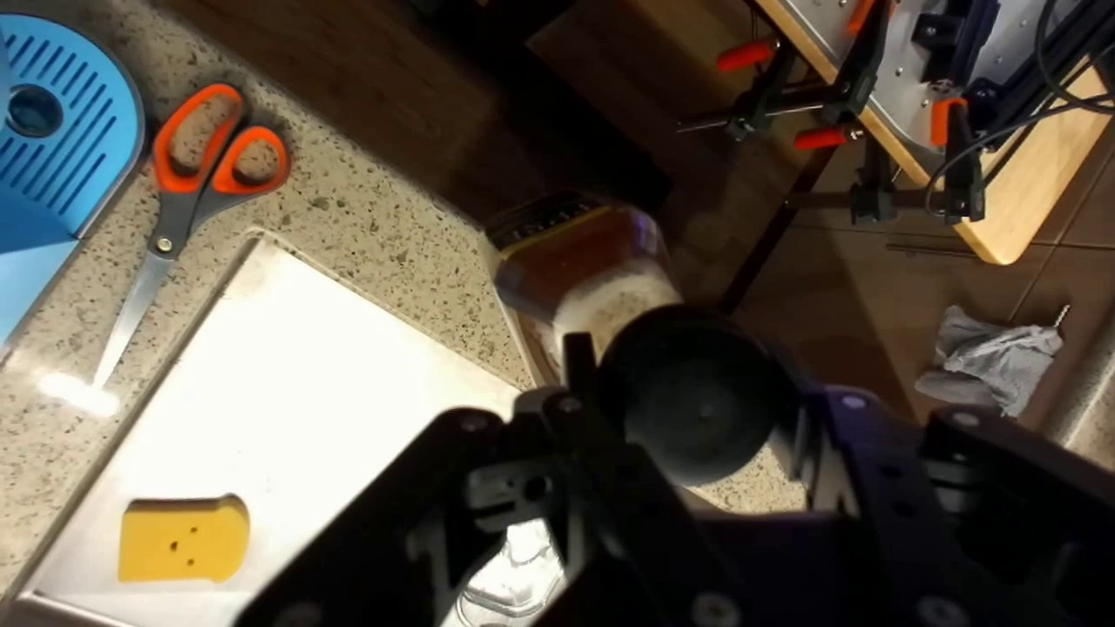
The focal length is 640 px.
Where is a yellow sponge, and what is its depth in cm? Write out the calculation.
Location: (184, 536)
Opposite edges: (183, 500), (183, 578)
Apparent size = 578 - 500 = 78 px
Physical size: about 7.0 cm
Depth = focal length * physical size / apparent size = 640 * 7.0 / 78 = 57.4 cm
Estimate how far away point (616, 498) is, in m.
0.09
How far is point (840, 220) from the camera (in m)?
1.32
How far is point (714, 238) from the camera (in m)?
1.52
